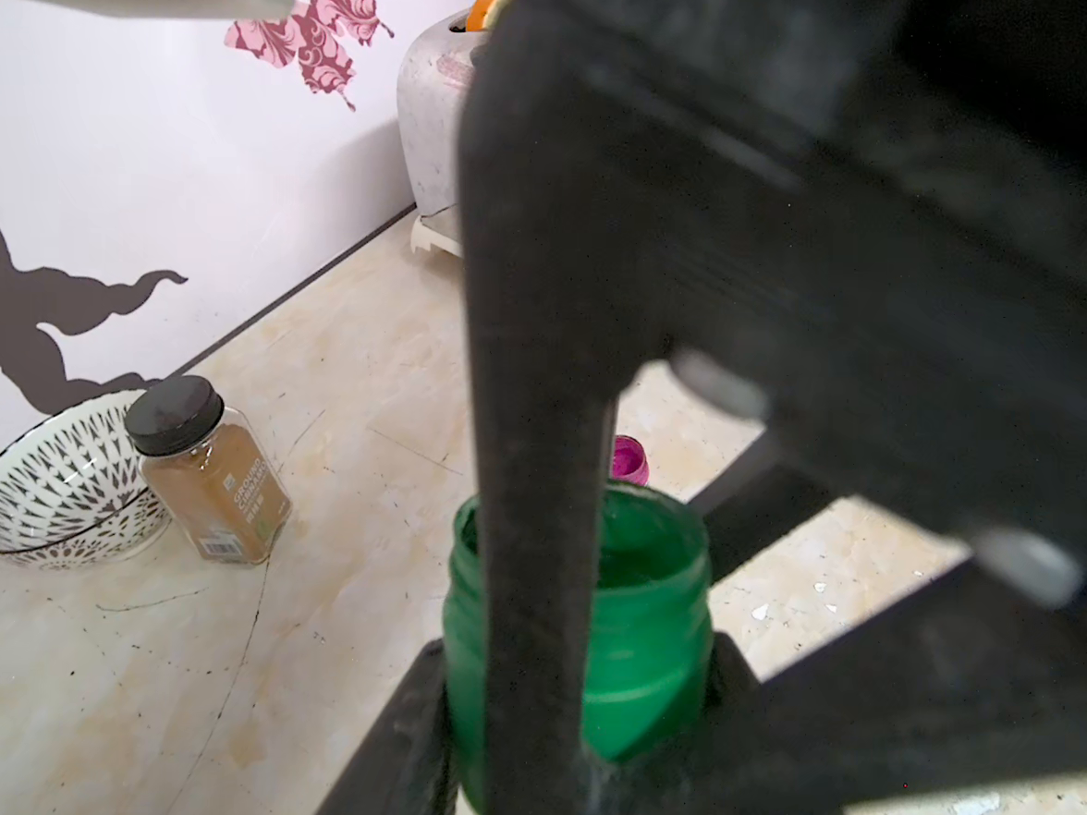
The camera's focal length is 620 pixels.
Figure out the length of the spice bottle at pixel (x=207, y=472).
Roughly 4.4 in.

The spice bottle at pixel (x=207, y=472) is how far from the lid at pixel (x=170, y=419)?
Roughly 1.2 in.

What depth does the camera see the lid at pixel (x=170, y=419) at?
Roughly 12.5 in.

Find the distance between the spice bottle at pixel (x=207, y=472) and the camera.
Roughly 12.7 in.

